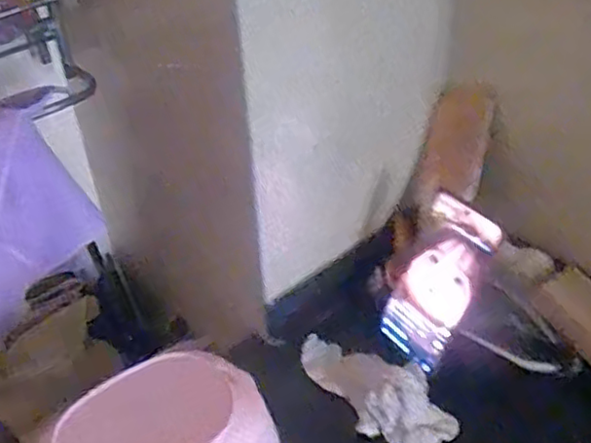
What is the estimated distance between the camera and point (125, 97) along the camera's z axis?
684 millimetres

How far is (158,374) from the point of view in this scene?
18.79 inches

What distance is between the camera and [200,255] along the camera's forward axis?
3.093 feet

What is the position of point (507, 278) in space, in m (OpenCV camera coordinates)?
(0.196, 0.053, 0.625)

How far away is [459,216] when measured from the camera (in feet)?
1.971

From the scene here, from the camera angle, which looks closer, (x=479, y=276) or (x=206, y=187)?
(x=479, y=276)

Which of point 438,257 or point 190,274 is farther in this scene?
point 190,274

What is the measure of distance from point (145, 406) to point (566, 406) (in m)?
0.368

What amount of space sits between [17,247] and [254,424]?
42.6 cm

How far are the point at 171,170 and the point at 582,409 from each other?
54.7 centimetres

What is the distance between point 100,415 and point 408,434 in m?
0.261

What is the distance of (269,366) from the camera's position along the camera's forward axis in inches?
25.45

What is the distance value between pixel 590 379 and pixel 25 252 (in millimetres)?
608

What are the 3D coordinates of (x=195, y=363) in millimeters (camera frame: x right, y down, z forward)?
(-74, 104, 483)

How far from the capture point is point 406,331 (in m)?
0.650

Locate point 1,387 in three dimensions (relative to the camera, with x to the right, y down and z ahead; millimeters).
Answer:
(-371, 210, 816)

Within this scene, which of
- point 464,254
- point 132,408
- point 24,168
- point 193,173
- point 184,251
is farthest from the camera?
point 184,251

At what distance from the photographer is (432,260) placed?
0.619 meters

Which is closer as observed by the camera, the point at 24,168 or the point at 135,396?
the point at 135,396

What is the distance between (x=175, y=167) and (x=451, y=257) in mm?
389

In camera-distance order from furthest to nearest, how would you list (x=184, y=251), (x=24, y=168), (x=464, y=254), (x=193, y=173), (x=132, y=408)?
(x=184, y=251), (x=193, y=173), (x=24, y=168), (x=464, y=254), (x=132, y=408)

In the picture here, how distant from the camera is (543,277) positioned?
63.0 centimetres

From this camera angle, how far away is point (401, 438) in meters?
0.568
